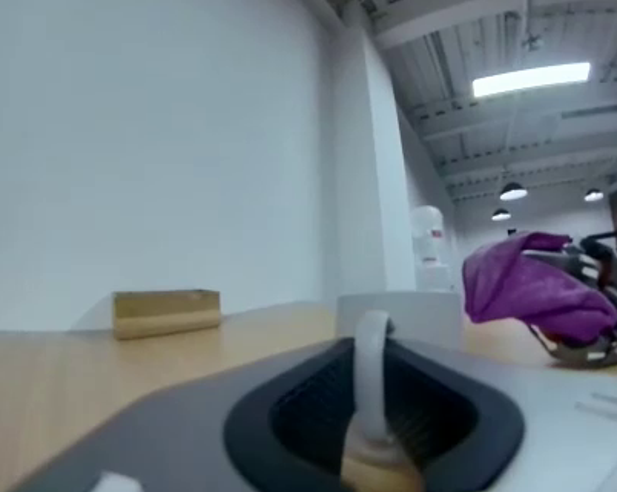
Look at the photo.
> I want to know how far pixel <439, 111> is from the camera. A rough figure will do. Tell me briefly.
Pixel <439, 111> sits about 2.4 m away.
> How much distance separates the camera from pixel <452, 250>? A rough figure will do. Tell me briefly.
About 3.8 m from the camera.
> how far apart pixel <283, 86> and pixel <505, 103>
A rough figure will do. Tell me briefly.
Looks like 2.9 m.
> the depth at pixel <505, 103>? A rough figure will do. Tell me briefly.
Its depth is about 1.9 m.
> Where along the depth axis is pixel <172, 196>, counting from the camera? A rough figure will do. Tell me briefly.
Maybe 0.6 m.
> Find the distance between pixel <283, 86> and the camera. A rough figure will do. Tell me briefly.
That's 0.9 m.
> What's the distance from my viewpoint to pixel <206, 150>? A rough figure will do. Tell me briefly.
Depth: 0.7 m.
